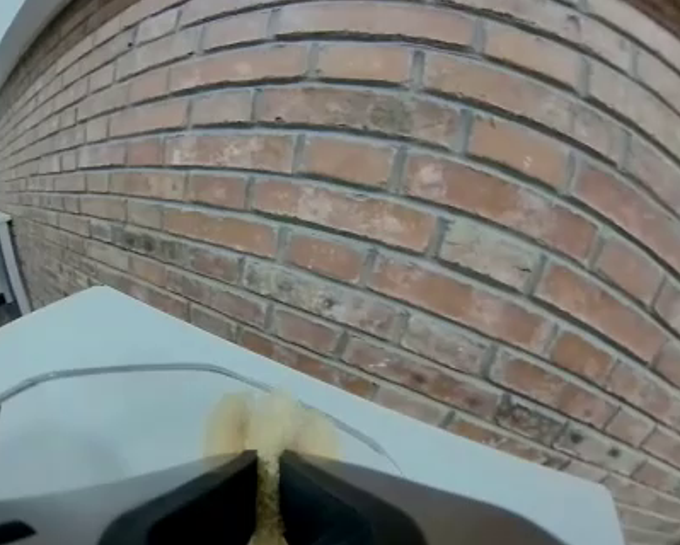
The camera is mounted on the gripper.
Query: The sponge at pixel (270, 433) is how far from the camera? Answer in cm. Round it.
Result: The sponge at pixel (270, 433) sits about 10 centimeters away.
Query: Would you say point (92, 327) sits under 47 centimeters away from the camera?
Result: Yes.
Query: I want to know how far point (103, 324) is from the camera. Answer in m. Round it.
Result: Its depth is about 0.23 meters.
